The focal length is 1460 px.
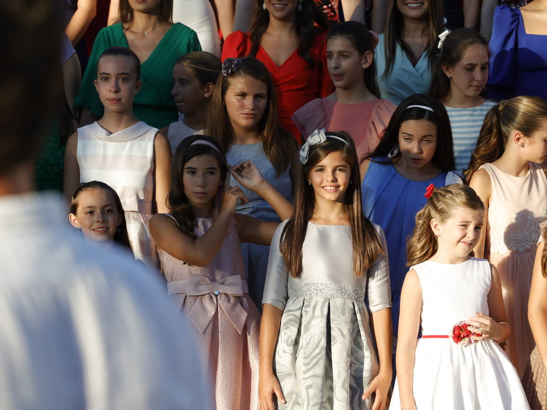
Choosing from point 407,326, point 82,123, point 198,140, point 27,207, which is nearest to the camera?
point 27,207

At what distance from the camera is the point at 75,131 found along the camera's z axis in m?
9.13

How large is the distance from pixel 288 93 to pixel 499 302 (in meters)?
3.29

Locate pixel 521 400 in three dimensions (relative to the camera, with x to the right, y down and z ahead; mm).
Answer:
(1064, 841, 6253)

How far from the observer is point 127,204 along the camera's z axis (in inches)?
329

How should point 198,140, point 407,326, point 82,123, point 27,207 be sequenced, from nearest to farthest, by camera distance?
point 27,207 → point 407,326 → point 198,140 → point 82,123

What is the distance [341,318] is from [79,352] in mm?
5471

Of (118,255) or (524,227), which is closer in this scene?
(118,255)

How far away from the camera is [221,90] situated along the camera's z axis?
8.94 m

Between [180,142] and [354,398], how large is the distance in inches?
85.0

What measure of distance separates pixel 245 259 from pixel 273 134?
83 cm

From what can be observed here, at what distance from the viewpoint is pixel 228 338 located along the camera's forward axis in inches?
281

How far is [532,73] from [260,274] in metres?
2.70

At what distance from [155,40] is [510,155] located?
3233mm

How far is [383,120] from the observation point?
29.6ft

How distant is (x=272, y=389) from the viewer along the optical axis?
6855 mm

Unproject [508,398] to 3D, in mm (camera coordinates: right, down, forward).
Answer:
(1014, 835, 6300)

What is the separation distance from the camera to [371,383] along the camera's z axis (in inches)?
264

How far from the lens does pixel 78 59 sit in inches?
427

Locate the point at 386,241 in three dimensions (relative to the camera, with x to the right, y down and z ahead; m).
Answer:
(0.63, 0.20, 8.05)

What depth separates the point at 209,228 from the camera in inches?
291

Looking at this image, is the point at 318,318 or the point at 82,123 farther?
the point at 82,123

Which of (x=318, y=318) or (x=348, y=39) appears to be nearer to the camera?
(x=318, y=318)
